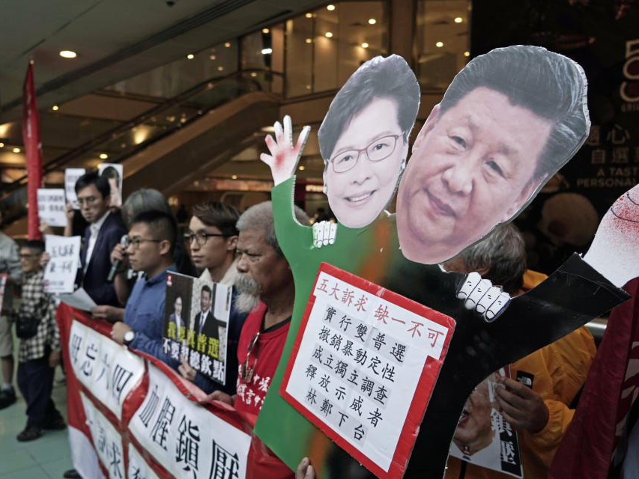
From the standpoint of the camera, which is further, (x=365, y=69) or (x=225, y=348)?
(x=225, y=348)

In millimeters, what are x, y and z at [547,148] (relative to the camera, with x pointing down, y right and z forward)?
(-138, 345, 761)

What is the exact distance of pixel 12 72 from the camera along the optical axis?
5.41 meters

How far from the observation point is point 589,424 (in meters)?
0.94

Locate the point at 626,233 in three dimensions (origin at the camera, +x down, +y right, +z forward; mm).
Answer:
(-8, 444, 729)

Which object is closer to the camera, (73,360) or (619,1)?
(73,360)

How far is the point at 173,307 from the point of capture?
1903 millimetres

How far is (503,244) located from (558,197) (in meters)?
3.30

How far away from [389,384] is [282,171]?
71 cm

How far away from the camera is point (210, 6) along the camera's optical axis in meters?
3.79

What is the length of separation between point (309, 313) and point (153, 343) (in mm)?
1167

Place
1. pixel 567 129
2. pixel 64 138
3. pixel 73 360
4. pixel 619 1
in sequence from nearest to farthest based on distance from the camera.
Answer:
pixel 567 129 < pixel 73 360 < pixel 619 1 < pixel 64 138

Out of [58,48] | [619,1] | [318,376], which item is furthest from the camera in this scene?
[58,48]

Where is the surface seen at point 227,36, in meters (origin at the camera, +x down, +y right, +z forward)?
(-1.81, -0.82, 4.45)

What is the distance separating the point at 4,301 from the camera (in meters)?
3.98

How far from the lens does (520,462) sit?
109 cm

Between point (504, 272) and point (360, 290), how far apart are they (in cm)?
42

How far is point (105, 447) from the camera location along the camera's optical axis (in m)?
2.33

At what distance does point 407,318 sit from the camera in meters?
0.94

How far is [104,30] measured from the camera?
420cm

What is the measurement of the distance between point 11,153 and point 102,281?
40.1 feet

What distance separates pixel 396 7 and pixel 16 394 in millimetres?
7110

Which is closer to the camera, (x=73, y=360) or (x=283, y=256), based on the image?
(x=283, y=256)
